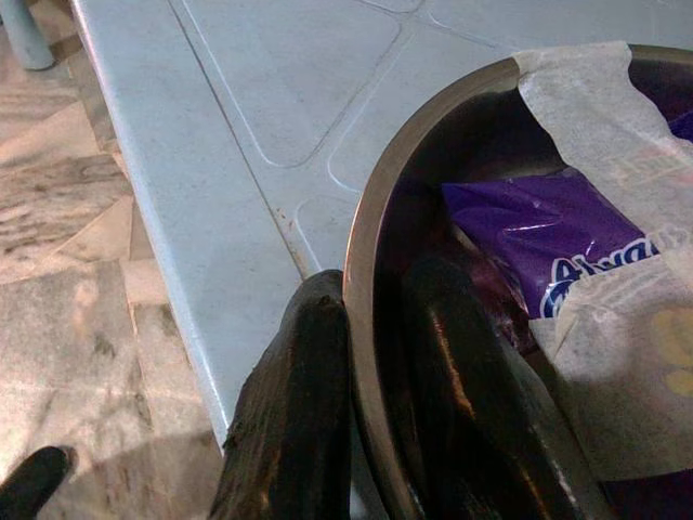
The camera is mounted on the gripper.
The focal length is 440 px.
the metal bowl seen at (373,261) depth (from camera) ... 9.6 cm.
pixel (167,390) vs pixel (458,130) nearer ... Pixel (458,130).
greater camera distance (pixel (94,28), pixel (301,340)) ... Pixel (94,28).
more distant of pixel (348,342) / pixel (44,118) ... Pixel (44,118).
